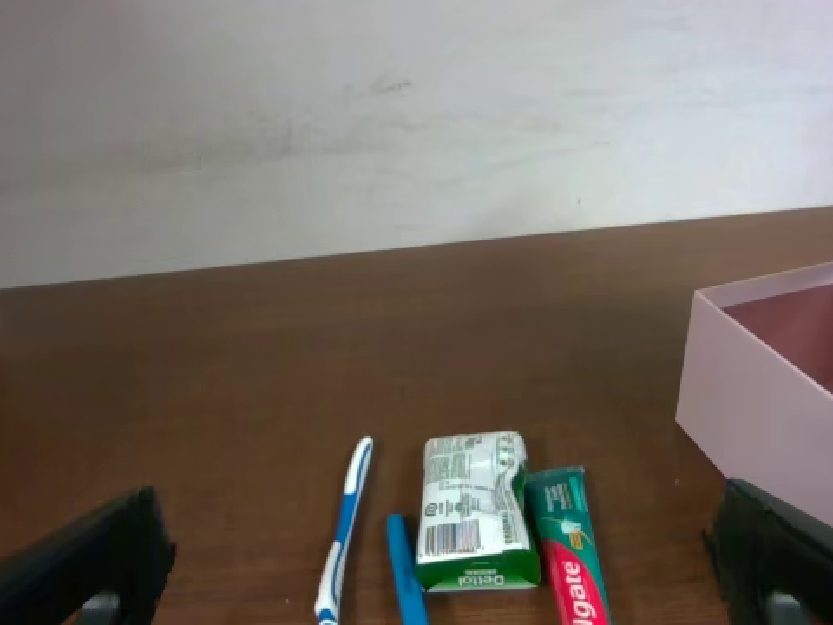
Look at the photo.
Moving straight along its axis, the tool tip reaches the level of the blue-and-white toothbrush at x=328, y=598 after 10 cm.
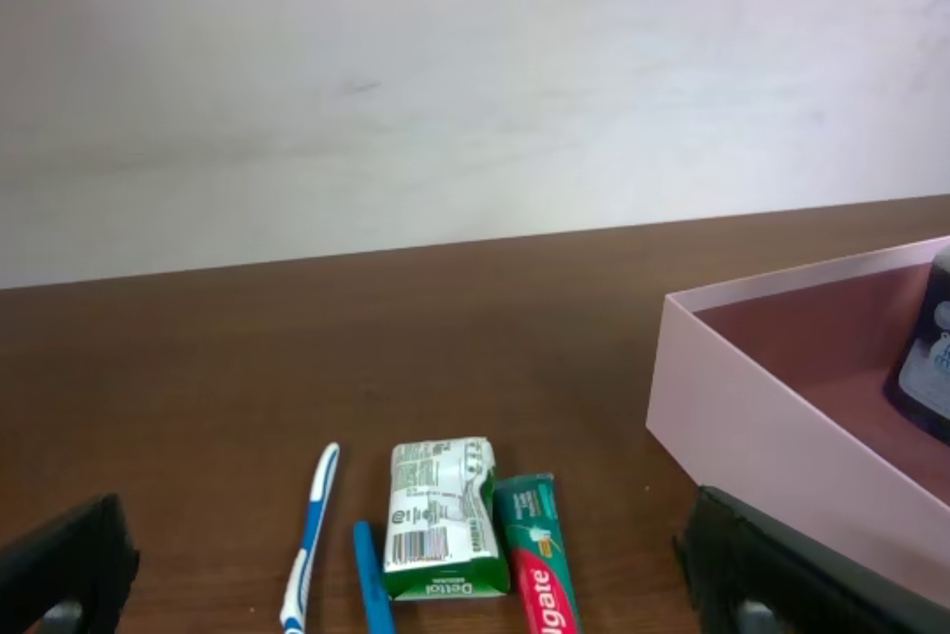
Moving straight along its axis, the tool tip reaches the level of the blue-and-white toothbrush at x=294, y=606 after 10 cm.
